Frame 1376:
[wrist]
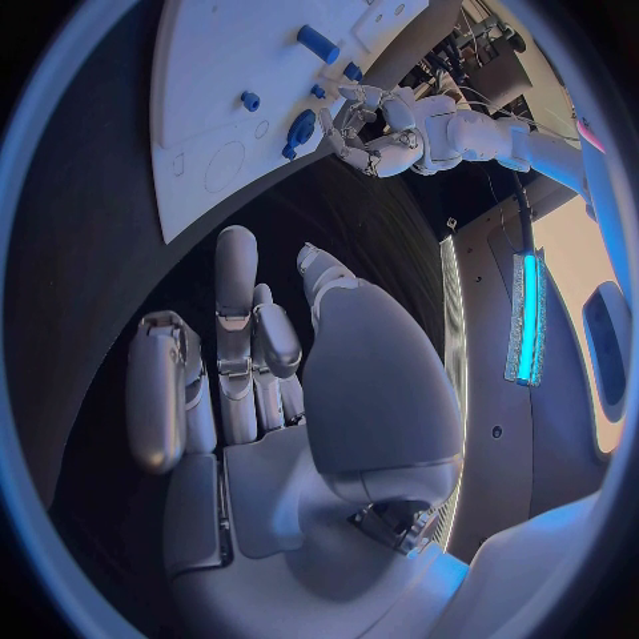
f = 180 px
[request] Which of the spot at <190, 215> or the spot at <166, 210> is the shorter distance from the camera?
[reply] spot at <166, 210>
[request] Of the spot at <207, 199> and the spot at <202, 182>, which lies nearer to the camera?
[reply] spot at <202, 182>
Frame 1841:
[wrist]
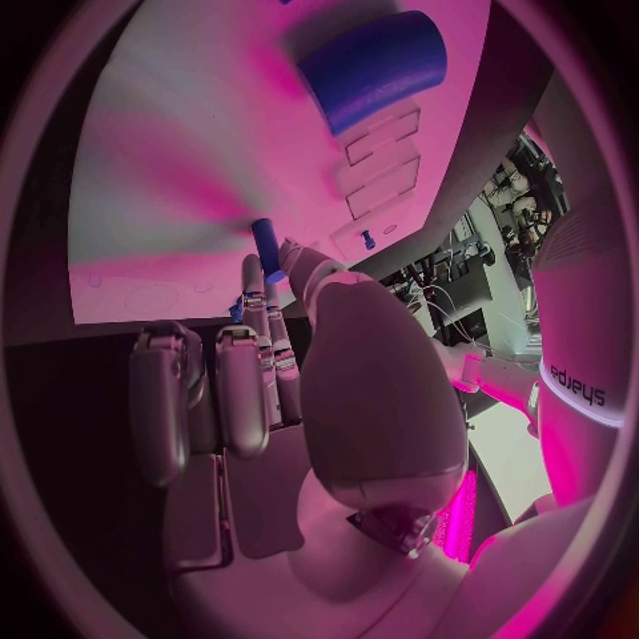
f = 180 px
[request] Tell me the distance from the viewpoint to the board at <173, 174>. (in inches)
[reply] 2.7
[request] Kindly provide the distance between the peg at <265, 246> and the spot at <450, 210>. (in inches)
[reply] 15.4
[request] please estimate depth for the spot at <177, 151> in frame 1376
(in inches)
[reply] 4.4
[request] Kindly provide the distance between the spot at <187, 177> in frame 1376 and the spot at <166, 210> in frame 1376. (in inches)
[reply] 1.5
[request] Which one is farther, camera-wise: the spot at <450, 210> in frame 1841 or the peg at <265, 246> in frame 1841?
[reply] spot at <450, 210> in frame 1841
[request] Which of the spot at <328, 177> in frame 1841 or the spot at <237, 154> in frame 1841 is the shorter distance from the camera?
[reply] spot at <237, 154> in frame 1841
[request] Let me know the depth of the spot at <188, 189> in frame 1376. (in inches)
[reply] 6.3
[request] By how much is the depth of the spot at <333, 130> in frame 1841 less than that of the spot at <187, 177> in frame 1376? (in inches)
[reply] 3.4
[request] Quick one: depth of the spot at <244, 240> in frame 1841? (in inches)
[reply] 6.0
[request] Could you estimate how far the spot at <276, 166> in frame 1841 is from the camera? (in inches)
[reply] 3.9
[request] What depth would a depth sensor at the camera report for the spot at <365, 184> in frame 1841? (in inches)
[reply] 4.7
